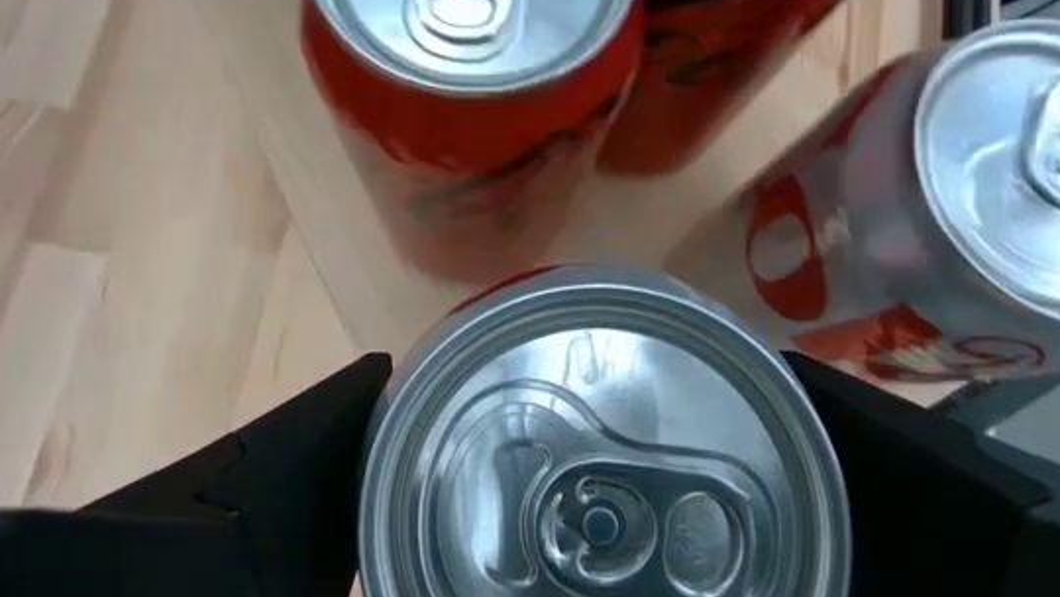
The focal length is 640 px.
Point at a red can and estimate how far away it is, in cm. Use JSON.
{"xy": [476, 46], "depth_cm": 10.6}
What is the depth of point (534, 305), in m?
0.081
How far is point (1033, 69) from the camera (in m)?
0.115
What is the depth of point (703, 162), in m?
0.238
